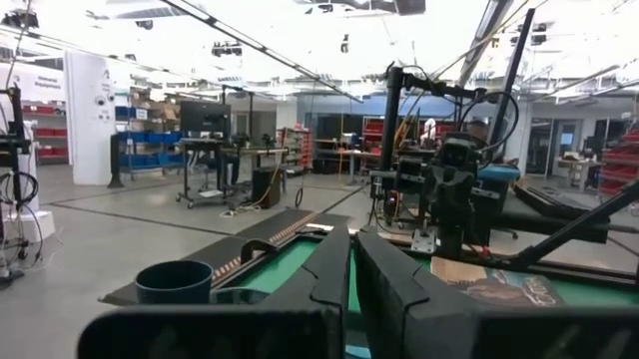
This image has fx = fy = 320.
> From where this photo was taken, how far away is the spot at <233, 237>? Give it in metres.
Somewhere near 2.743 metres.
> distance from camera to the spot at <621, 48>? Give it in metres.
Estimated at 4.060 metres.
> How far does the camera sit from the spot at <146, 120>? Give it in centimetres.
Approximately 465.3 centimetres.
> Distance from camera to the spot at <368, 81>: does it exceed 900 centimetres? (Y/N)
N
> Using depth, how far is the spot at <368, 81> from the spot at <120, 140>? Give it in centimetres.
357.9 centimetres
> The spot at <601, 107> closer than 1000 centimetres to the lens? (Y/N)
Y
